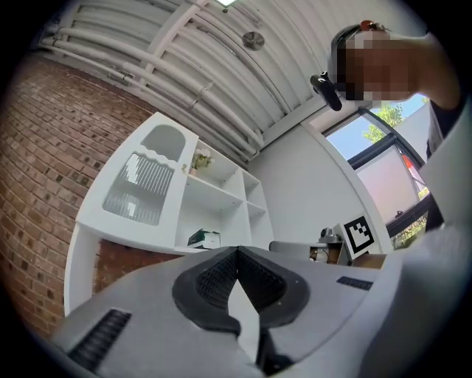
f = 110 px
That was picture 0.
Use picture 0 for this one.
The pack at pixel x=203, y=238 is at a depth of 0.43 meters.
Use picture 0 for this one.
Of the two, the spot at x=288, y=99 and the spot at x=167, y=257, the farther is the spot at x=288, y=99.
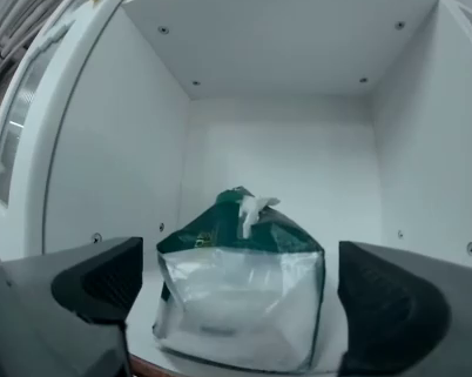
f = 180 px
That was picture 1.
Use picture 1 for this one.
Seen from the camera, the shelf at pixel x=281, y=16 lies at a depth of 0.15 meters.
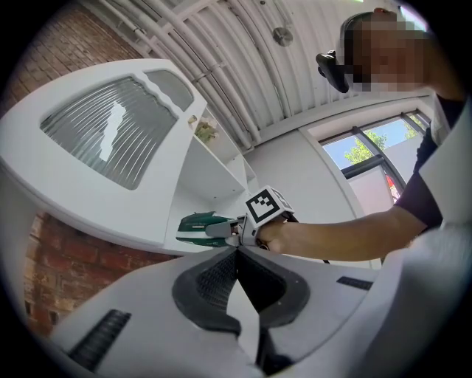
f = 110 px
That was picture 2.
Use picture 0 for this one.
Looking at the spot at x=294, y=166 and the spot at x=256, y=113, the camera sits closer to the spot at x=294, y=166.
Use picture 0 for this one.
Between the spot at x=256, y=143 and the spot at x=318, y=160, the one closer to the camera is the spot at x=318, y=160.
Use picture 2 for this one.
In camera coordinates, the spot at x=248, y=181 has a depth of 1.07 meters.
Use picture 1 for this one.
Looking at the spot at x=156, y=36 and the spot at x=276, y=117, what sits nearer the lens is the spot at x=156, y=36.
